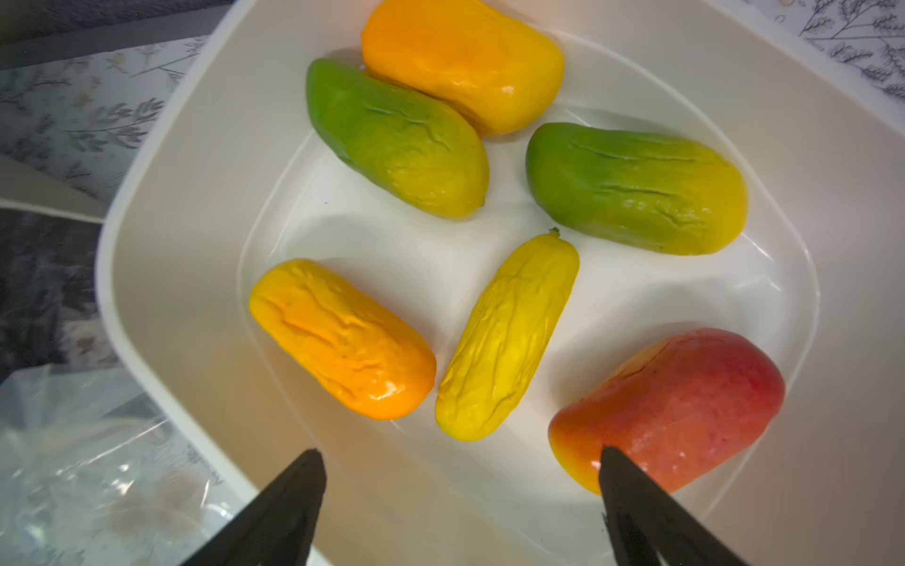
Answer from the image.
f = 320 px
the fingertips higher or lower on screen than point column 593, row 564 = higher
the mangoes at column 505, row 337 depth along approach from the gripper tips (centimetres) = 7.6
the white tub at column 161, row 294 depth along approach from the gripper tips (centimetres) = 8.6
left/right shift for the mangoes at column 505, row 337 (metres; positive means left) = -0.024
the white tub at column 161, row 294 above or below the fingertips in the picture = above
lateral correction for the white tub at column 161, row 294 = left
